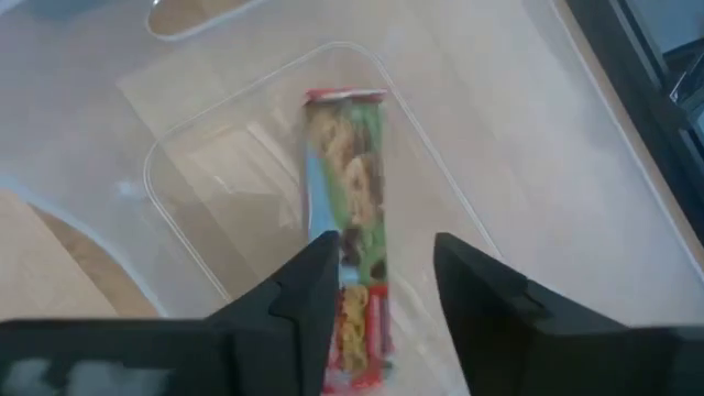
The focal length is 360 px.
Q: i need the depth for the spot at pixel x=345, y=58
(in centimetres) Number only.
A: 17.1
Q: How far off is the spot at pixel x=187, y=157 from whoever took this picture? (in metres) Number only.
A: 0.143
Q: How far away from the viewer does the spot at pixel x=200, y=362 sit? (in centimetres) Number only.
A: 3.5
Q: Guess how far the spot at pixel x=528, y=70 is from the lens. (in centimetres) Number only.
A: 20.7
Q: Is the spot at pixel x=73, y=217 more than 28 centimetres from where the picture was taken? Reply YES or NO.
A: NO.
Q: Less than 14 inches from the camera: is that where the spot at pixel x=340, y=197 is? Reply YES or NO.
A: YES.
